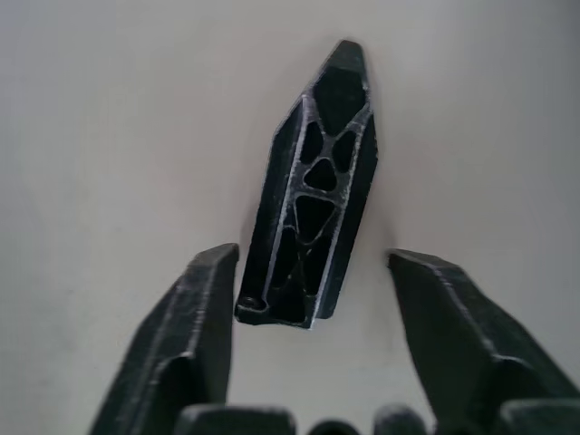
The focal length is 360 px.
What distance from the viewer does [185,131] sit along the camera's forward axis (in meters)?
0.10

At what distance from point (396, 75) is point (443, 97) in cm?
1.3

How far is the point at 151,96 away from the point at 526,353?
0.10 m

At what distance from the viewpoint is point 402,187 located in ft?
0.31

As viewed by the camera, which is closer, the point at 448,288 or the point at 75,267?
the point at 448,288

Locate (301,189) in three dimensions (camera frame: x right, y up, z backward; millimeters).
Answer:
(3, 6, -84)

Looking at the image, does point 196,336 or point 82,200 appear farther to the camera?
point 82,200

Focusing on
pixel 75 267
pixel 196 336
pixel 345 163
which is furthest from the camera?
pixel 75 267

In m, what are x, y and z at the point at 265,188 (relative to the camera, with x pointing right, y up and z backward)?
(-0.006, 0.007, -0.091)

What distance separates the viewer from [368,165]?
0.09 metres

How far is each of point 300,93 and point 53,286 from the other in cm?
9.7

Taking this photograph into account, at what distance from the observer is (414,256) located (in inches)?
3.57

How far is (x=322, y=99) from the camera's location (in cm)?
8.2

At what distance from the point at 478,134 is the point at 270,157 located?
0.175 feet

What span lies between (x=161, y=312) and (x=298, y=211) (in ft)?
0.12

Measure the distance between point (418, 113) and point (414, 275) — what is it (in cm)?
4.1

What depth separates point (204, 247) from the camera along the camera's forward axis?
0.10 m

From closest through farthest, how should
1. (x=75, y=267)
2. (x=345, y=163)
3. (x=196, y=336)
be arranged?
(x=196, y=336)
(x=345, y=163)
(x=75, y=267)

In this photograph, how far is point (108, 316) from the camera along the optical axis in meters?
0.11

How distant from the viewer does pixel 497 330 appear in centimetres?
6.3

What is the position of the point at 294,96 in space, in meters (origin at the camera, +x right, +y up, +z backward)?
(0.001, 0.031, -0.092)

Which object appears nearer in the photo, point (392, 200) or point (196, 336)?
point (196, 336)

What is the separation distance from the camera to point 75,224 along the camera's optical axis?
4.16 inches
